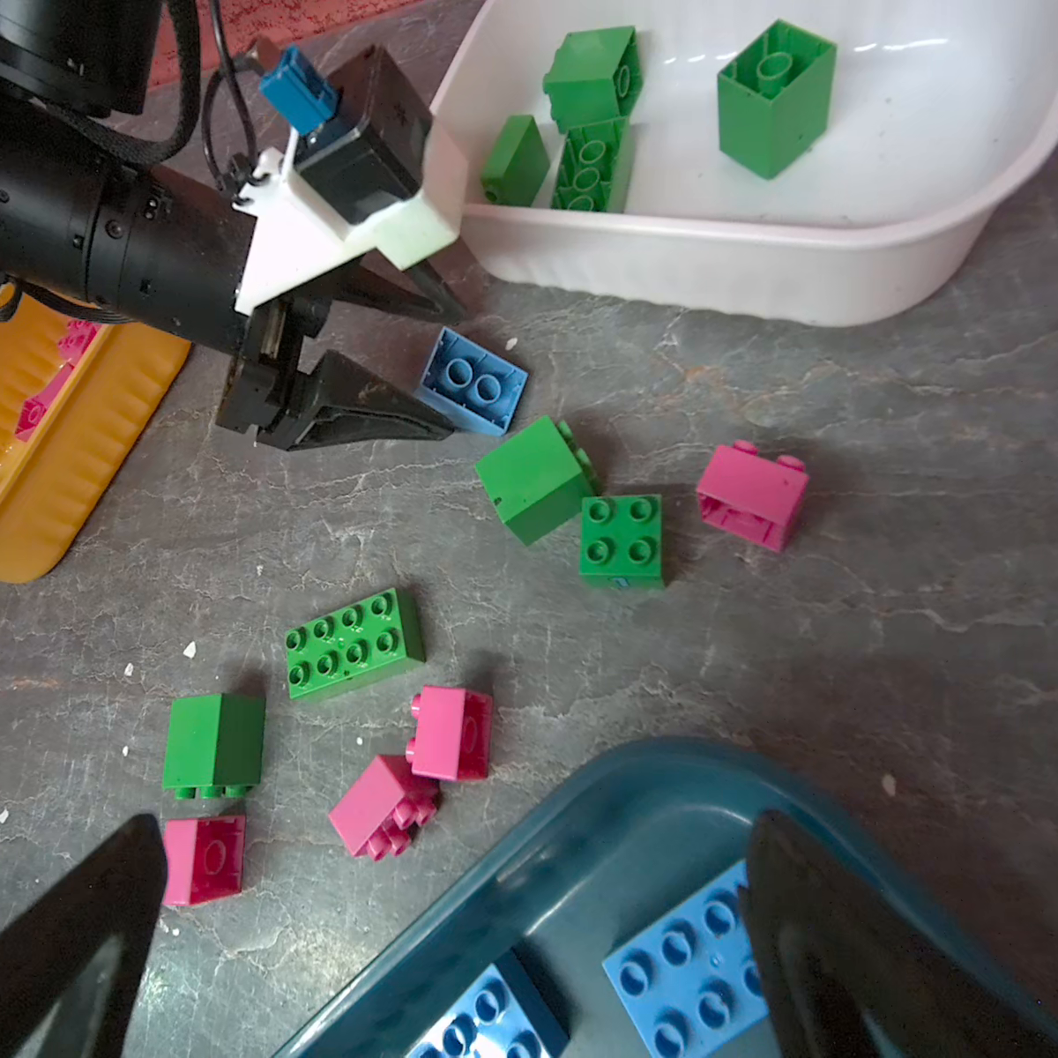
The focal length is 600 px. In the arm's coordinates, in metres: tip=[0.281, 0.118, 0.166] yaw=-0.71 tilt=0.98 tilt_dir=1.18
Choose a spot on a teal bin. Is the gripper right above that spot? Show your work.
Teal bin: pixel (616, 770)
Going straight down, the gripper lands at: (599, 828)
Gap right in the image ≈ 0.014 m
Gap up in the image ≈ 0.015 m
Image right, in the arm's axes = (cos(yaw), sin(yaw)) = (cos(-0.71), sin(-0.71)) = (0.758, -0.652)
Image up, in the arm's axes = (-sin(yaw), cos(yaw)) = (0.652, 0.758)
Move = gap right × image right + gap up × image up = 0.014 × (0.758, -0.652) + 0.015 × (0.652, 0.758) = (0.020, 0.002) m
Target = tip + move = (0.281, 0.118) + (0.020, 0.002) = (0.301, 0.120) m
Length of the move = √(0.020² + 0.002²) = 0.02010 m
Lined up (within 0.02 m)? 0.02010 ≥ 0.02, so no
